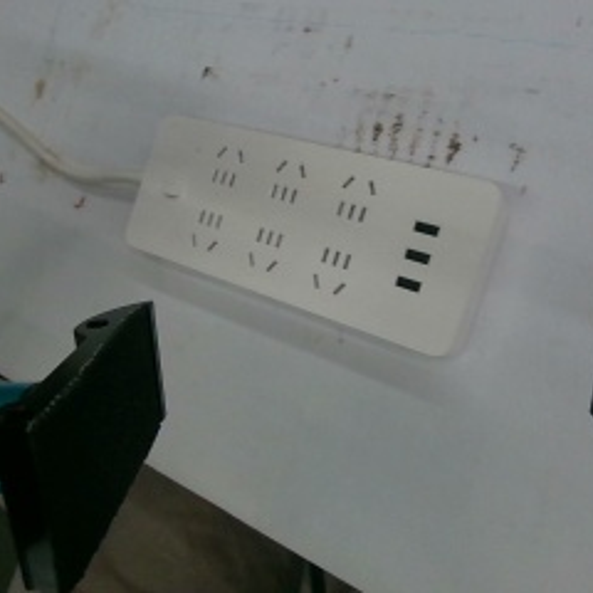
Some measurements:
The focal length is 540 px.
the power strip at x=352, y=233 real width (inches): 3
